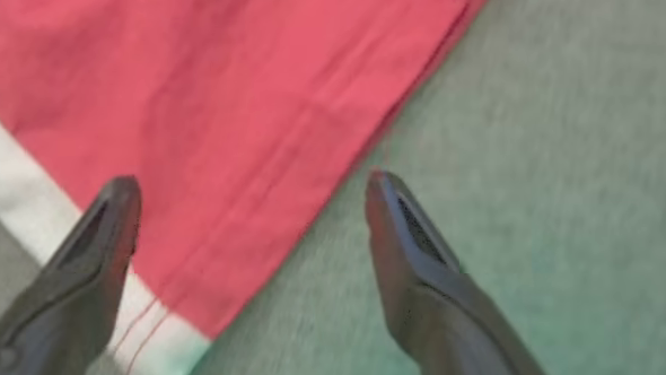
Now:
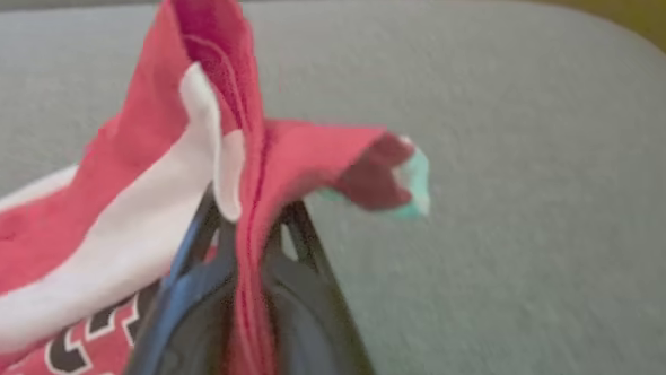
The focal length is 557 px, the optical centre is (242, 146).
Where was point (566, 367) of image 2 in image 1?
out of view
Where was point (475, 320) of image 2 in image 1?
out of view
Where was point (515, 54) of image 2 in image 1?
out of view
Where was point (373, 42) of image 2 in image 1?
out of view
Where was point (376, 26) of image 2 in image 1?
out of view
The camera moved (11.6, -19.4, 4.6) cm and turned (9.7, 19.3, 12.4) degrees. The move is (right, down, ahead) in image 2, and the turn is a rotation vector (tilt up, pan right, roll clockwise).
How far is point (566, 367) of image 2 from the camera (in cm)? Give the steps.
In image 1: out of view, so can't triangulate
Estimated depth ~ 19.4 cm
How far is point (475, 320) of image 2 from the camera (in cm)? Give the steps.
In image 1: out of view, so can't triangulate
Estimated depth ~ 20.4 cm
